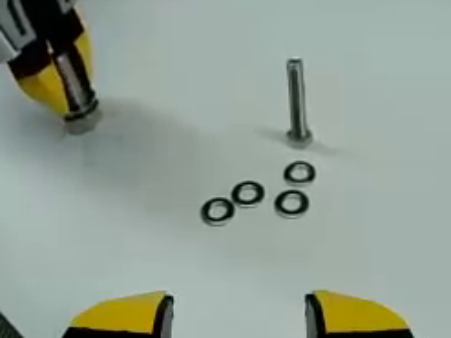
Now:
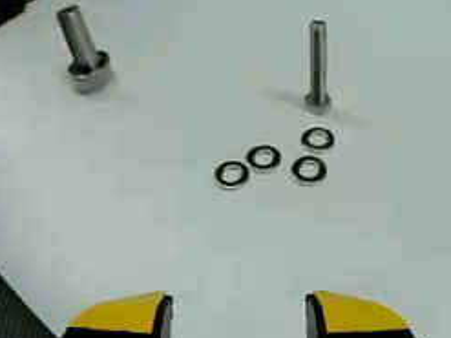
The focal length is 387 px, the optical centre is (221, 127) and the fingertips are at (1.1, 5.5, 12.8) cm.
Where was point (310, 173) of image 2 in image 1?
[293, 206]
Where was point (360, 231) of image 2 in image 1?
[344, 258]
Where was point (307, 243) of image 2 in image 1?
[294, 272]
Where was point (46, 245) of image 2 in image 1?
[40, 280]
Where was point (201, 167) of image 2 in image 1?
[188, 204]
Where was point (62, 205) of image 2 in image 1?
[56, 243]
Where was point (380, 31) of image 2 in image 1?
[359, 62]
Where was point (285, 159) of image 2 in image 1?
[269, 194]
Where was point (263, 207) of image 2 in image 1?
[249, 240]
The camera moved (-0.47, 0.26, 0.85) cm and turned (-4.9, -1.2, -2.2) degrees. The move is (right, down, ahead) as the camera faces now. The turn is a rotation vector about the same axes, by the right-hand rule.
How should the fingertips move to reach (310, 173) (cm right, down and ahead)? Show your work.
In image 1: (293, 206)
Lens distortion: too large to triangulate
Depth by eye ≈ 20.8 cm
Right of the camera = (x - centre x) × depth / focal length = (310 - 221) × 20.8 / 387 = 4.8 cm
Down from the camera = (y - centre y) × depth / focal length = (173 - 127) × 20.8 / 387 = 2.5 cm
From the fingertips = (right, down, depth) - fingertips = (4.8, 2.5, 20.8) - (1.1, 5.5, 12.8) = (3.7, -3.0, 8.0) cm
Between the fingers? no
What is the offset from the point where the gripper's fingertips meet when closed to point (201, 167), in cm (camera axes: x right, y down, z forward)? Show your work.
In image 1: (188, 204)
Lens distortion: small
Without the rotation = (188, 204) rotated by (4.9, 1.2, 2.2) degrees = (194, 169)
Disparity in x = 194 - 201 = -7 px, too small to triangulate
Depth by eye ≈ 22.3 cm
Right of the camera = (x - centre x) × depth / focal length = (201 - 221) × 22.3 / 387 = -1.2 cm
Down from the camera = (y - centre y) × depth / focal length = (167 - 127) × 22.3 / 387 = 2.3 cm
From the fingertips = (right, down, depth) - fingertips = (-1.2, 2.3, 22.3) - (1.1, 5.5, 12.8) = (-2.3, -3.2, 9.5) cm
Between the fingers? no
